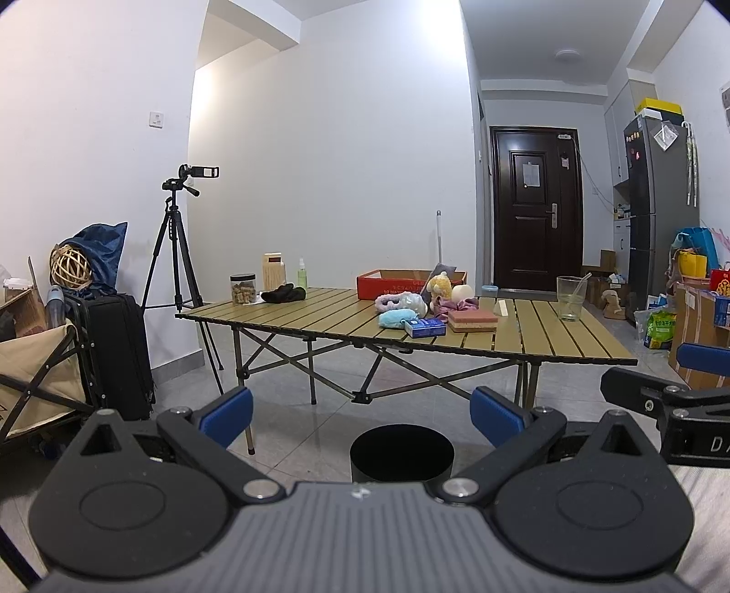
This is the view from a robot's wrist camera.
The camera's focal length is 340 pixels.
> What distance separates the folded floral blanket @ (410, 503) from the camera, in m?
I can't spot any folded floral blanket.
> Distance of the folding table @ (524, 337) from the lens, in m?
Approx. 0.66 metres
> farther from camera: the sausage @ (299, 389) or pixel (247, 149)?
I can't find the sausage in this picture.
